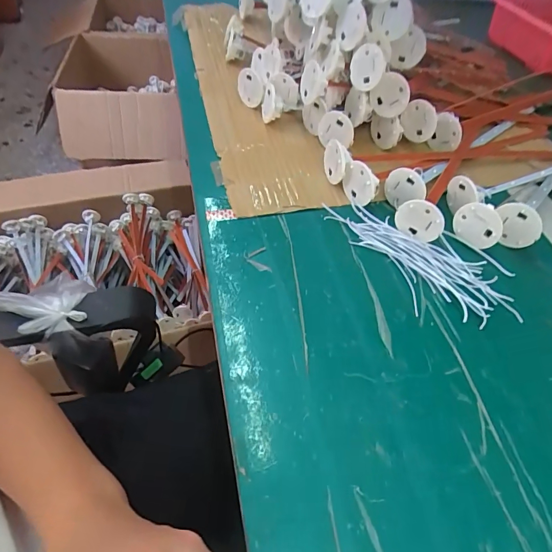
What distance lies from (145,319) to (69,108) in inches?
37.32

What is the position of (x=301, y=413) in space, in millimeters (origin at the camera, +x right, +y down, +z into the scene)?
(16, 85, 247)

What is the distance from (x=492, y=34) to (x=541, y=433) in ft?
2.01

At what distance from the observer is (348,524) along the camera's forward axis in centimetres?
21.4

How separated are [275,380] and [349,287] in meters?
0.10

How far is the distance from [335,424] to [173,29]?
0.49m

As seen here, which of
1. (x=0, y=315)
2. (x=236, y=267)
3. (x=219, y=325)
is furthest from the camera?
(x=0, y=315)

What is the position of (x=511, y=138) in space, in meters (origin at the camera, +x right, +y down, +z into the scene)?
(0.257, -0.150, 0.437)

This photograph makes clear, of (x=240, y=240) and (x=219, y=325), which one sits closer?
(x=219, y=325)

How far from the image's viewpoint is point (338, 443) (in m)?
0.24

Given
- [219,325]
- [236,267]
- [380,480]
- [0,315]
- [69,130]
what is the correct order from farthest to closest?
[69,130], [0,315], [236,267], [219,325], [380,480]

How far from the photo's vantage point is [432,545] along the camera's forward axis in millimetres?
210

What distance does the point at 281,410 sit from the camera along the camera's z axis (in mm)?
248

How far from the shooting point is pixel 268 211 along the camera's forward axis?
0.35m

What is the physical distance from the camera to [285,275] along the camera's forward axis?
12.15 inches

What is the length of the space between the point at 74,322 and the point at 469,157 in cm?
45.1

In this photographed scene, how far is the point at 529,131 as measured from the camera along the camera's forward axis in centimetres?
45.2

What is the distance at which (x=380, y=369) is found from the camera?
0.27 metres

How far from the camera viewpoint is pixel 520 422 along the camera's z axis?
25.2 cm

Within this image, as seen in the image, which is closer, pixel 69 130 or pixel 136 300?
pixel 136 300

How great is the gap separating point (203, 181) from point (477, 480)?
12.11 inches

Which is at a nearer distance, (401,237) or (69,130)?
(401,237)

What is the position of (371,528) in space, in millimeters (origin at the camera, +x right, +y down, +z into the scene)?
(51, 134, 213)
